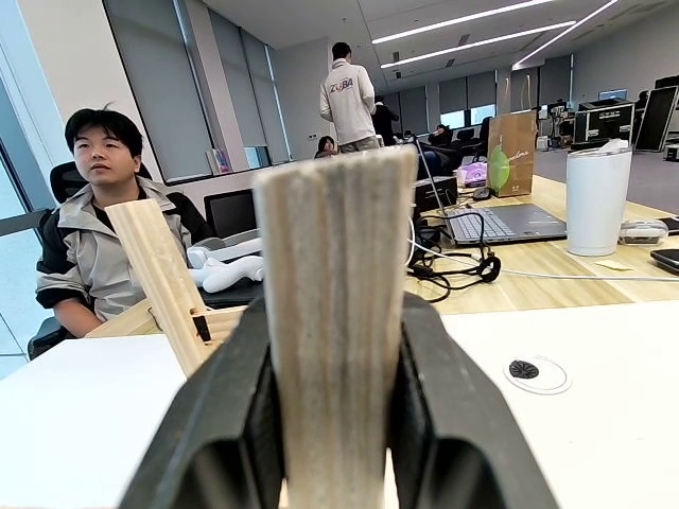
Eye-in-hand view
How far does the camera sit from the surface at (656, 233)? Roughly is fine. 54 cm
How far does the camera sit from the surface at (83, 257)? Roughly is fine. 91 cm
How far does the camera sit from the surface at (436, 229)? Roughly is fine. 80 cm
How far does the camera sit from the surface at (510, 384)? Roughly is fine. 31 cm
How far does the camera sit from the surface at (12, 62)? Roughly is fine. 121 cm
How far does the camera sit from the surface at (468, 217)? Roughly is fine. 87 cm
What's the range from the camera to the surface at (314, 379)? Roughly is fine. 6 cm
